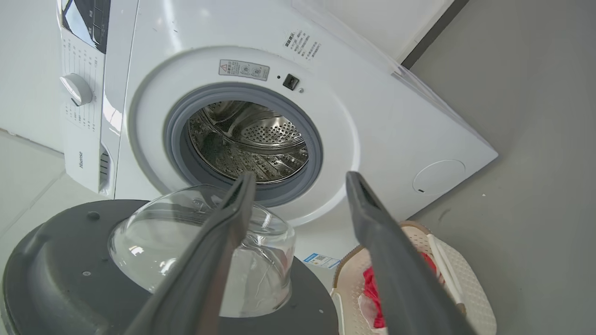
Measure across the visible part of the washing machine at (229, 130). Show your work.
Physical size ≈ 85.3 cm
Edges: (63, 130), (474, 130)
Size in the image = 474 - 63 = 411 px
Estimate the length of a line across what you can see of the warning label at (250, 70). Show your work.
Physical size ≈ 8.3 cm
Edges: (219, 66), (268, 73)
Size in the image = √((268 - 219)² + (73 - 66)²) = 49 px
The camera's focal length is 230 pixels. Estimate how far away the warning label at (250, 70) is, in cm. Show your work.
Distance = focal length × physical size / size in the image = 230 × 8.3 / 49 = 39.0 cm
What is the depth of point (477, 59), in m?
0.656
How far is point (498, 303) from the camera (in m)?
0.406
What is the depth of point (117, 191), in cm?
59.9
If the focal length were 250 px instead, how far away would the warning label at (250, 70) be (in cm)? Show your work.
Distance = focal length × physical size / size in the image = 250 × 8.3 / 49 = 42.3 cm
